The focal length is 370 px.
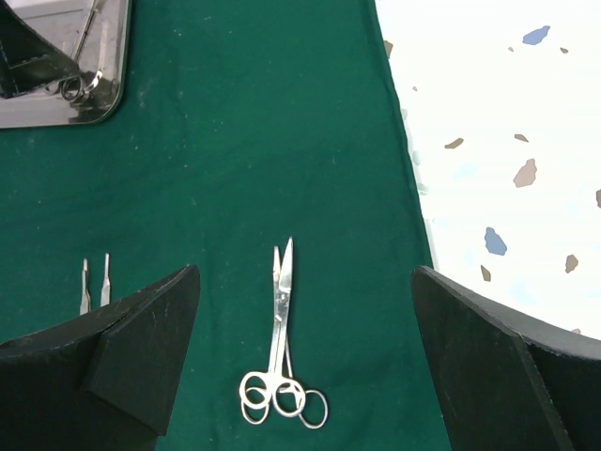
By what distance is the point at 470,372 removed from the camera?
0.315ft

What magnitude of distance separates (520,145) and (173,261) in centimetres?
29.3

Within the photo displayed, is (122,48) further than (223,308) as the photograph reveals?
Yes

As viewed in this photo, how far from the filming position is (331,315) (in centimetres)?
28.4

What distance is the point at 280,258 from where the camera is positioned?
0.986ft

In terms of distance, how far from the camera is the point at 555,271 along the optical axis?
24.9 centimetres

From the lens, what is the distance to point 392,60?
292 millimetres

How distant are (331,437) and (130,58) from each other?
389 millimetres

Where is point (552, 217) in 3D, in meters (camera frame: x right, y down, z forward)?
(0.169, -0.010, 0.252)

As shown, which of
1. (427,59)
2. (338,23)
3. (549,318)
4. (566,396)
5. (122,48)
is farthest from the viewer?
(122,48)

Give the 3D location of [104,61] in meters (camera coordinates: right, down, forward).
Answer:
(-0.203, -0.170, 0.365)

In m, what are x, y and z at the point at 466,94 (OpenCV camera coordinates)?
(0.119, -0.103, 0.275)

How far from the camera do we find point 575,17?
26.0 cm

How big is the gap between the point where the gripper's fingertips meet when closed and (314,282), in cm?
14.3

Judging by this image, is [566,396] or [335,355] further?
[335,355]

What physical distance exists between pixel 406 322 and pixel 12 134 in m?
0.444

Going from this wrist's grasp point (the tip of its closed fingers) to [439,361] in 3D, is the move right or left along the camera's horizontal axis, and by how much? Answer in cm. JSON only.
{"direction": "right", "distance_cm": 4.4}

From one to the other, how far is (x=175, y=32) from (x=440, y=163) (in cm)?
27.6

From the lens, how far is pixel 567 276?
0.246 m

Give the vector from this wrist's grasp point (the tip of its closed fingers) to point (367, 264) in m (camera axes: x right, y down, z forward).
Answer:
(0.047, 0.007, 0.131)

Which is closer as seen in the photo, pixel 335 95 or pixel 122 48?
pixel 335 95

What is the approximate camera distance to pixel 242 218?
31.2 cm

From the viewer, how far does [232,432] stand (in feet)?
0.968

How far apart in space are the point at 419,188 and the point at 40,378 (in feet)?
0.846

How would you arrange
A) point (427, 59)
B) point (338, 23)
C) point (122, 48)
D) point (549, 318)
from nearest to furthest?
point (549, 318), point (427, 59), point (338, 23), point (122, 48)

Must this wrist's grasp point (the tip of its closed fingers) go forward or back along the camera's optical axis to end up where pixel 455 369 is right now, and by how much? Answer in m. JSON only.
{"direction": "back", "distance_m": 0.043}

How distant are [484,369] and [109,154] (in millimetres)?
373
